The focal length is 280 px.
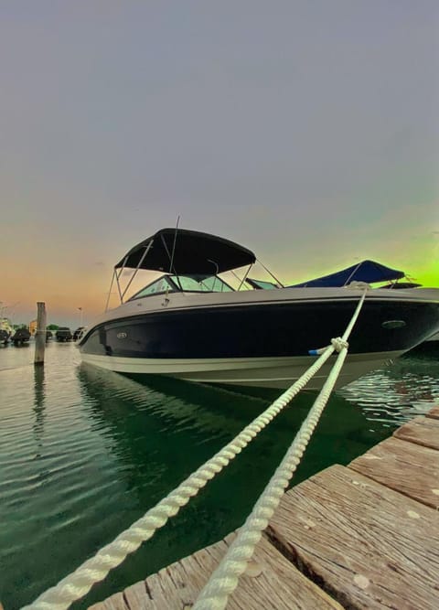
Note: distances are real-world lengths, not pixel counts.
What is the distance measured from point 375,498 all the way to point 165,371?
5.27 metres

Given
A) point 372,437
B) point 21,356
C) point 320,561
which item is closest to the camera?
point 320,561

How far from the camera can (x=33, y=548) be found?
6.42 ft

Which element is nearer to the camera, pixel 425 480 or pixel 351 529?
pixel 351 529

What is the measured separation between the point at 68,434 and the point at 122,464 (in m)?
1.30

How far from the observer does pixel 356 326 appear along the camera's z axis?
422 centimetres

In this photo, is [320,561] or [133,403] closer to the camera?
[320,561]

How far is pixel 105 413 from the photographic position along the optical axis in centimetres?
498

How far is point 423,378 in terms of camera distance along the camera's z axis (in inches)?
356

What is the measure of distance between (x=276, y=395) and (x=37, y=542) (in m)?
4.43

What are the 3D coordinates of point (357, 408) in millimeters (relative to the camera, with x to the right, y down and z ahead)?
(2673, 2007, 5492)

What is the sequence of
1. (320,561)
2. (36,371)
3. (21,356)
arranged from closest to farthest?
(320,561), (36,371), (21,356)

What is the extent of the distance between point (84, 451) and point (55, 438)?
26.5 inches

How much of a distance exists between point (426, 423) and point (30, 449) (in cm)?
412

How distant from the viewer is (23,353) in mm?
18844

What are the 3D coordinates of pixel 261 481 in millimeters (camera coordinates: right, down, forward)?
(410, 1739, 2787)

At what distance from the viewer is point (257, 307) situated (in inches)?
171

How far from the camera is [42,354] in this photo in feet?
40.3

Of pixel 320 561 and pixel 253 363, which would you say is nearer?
pixel 320 561

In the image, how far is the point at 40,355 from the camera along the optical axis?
1223cm

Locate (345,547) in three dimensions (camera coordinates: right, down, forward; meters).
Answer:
(0.40, 0.77, 0.90)

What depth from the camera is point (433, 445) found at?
161cm

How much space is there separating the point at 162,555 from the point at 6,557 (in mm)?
1028
